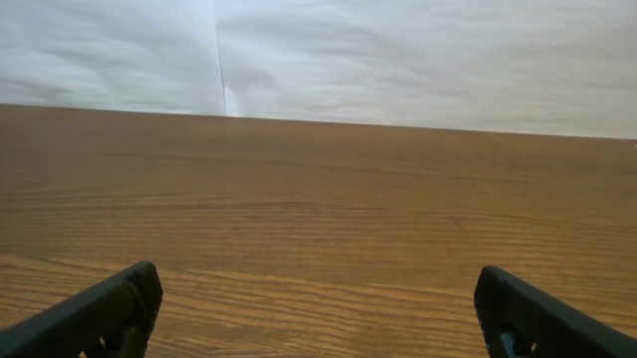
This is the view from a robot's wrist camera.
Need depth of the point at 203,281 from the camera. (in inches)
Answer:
12.1 in
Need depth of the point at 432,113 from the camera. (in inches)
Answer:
24.2 in
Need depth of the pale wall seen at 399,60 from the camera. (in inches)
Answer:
22.2 in
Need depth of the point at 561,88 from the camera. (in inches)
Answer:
22.4 in
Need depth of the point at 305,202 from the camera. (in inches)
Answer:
16.5 in
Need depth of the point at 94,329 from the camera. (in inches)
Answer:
2.8 in
